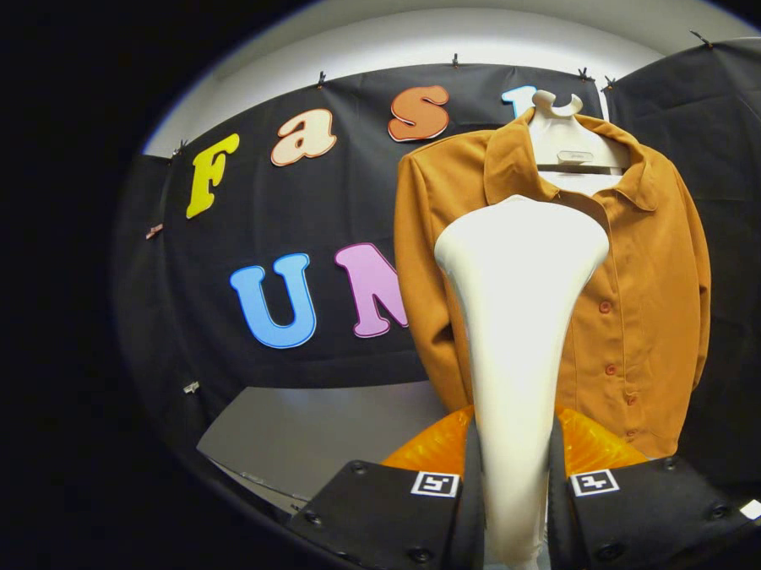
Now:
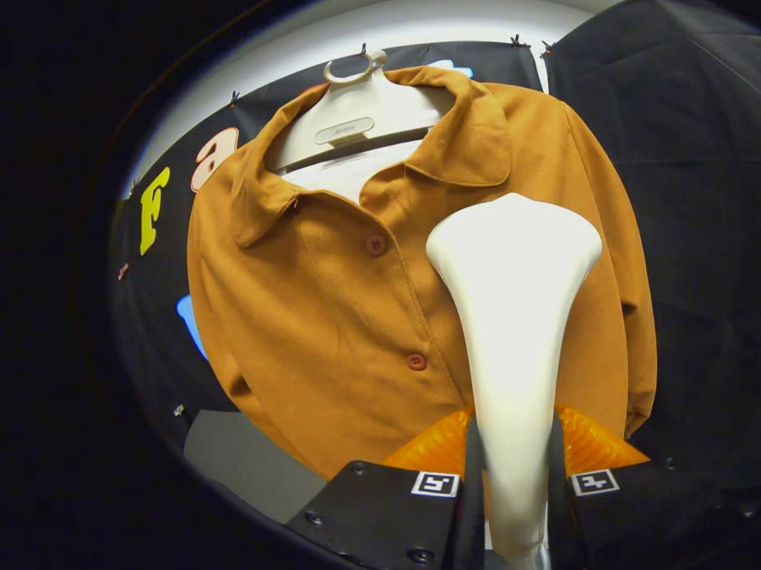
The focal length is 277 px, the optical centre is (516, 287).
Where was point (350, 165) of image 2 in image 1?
[577, 180]
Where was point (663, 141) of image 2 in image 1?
[706, 182]
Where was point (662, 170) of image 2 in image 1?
[704, 205]
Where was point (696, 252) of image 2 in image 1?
[726, 272]
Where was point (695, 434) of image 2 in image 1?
[719, 424]
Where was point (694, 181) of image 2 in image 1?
[728, 216]
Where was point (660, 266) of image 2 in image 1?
hidden
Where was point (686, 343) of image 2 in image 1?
[715, 344]
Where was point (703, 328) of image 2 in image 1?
[730, 332]
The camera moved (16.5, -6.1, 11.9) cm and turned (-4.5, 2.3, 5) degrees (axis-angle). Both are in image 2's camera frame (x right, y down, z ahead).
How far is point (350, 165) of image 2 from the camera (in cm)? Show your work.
Same point in image 1: (577, 180)
Lens distortion: too large to triangulate
Depth: about 16.5 cm
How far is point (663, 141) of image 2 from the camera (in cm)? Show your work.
Same point in image 1: (706, 182)
Lens distortion: too large to triangulate
Depth: about 51.6 cm
